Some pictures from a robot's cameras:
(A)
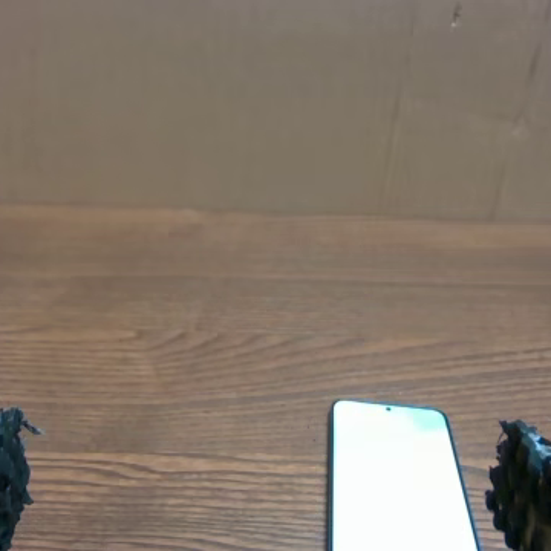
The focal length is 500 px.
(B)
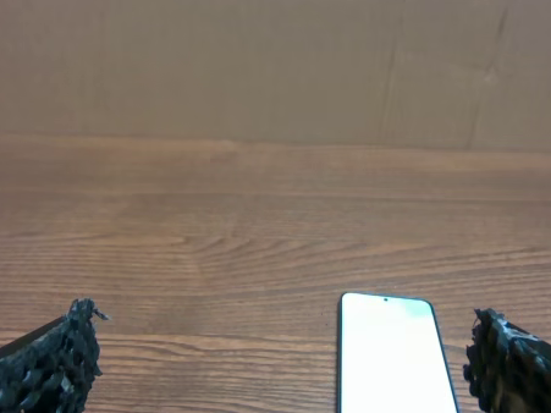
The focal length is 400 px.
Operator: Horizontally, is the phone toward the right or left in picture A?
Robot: right
